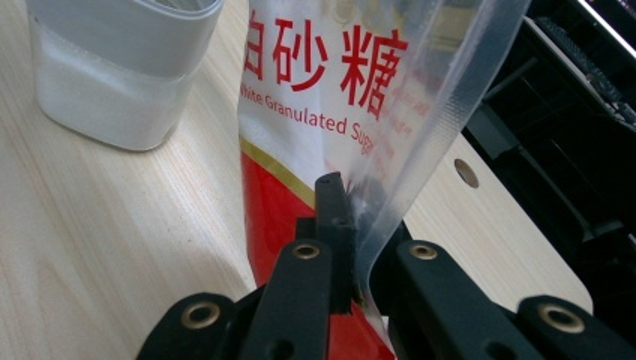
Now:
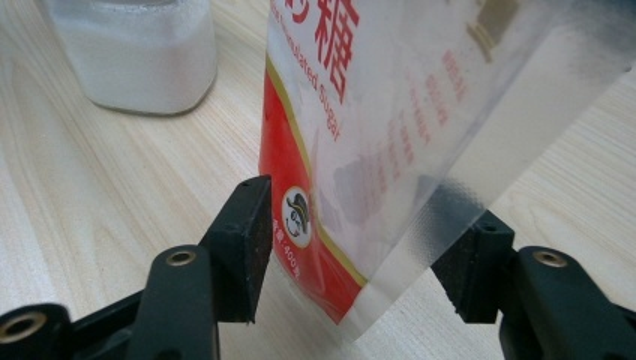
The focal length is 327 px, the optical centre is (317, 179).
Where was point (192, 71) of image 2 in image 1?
[167, 121]
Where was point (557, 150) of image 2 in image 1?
hidden
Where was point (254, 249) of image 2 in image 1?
on the gripper
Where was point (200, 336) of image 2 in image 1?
on the gripper
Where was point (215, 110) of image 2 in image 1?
[174, 154]
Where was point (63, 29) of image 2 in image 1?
[52, 57]
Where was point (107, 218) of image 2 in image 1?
[54, 256]
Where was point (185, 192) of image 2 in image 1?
[137, 239]
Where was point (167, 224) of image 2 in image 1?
[116, 271]
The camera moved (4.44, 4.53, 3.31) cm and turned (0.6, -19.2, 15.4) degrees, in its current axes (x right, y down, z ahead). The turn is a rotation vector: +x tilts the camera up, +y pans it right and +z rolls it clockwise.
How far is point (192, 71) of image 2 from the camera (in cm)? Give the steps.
Same point in image 1: (167, 121)
Lens distortion: small
With the camera's turn undone = (167, 121) rotated by (-0.6, 19.2, -15.4) degrees = (276, 154)
Disparity in x = 276 - 192 = 84 px
Pixels from centre = 276 - 317 = -41 px
Depth = (focal length * move right - pixels from centre * move ahead) / disparity = (327 * 4.44 - (-41) * 3.31) / 84 = (1451.88 - (-135.71)) / 84 = 1587.59 / 84 = 18.9 cm
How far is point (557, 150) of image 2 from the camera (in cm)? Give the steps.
Same point in image 1: hidden, so can't triangulate
Estimated depth ≈ 22.9 cm
